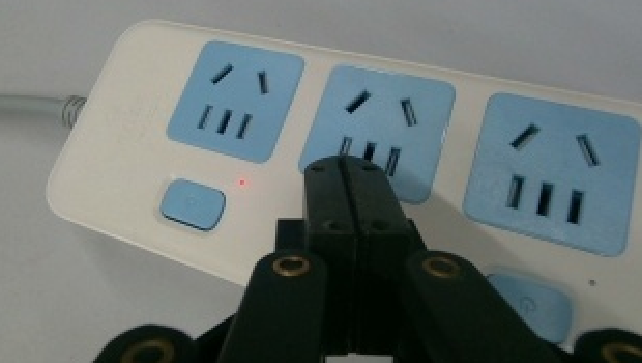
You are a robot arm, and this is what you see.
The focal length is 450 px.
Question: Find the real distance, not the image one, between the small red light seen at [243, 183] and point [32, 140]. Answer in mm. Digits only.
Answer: 110

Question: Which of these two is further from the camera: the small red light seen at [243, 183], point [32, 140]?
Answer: point [32, 140]

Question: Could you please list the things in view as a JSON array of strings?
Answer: ["white power strip", "blue socket panels", "blue buttons", "small red light", "grey cable", "black gripper"]

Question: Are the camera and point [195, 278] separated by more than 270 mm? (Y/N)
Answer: N.

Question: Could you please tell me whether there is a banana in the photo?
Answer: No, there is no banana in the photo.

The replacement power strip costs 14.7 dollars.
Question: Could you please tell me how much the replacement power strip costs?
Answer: The replacement power strip costs 14.7 dollars.

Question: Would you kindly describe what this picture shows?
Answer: A black gripper is held over a white power strip with blue socket panels and blue buttons, resting on a plain grey surface.

